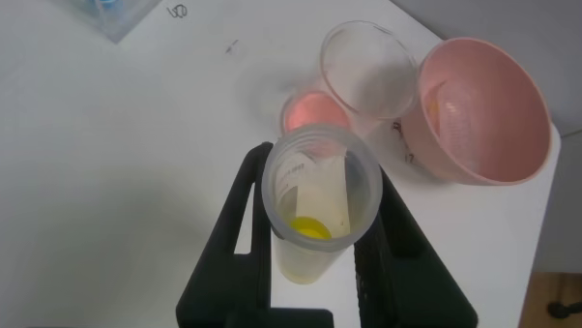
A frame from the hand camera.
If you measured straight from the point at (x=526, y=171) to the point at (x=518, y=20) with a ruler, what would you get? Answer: Close to 0.179 m.
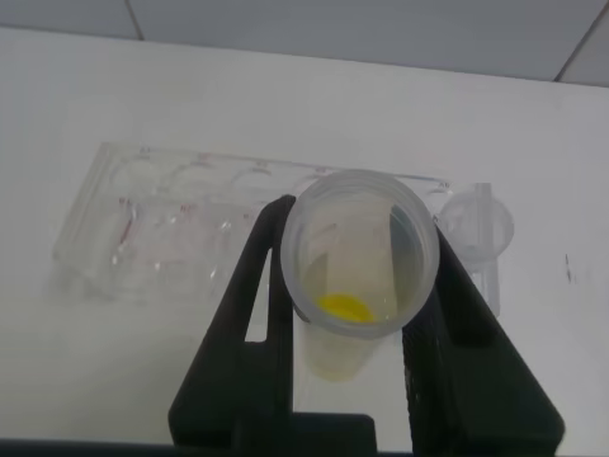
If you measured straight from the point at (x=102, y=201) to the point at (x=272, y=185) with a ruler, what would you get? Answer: Close to 0.135 m.
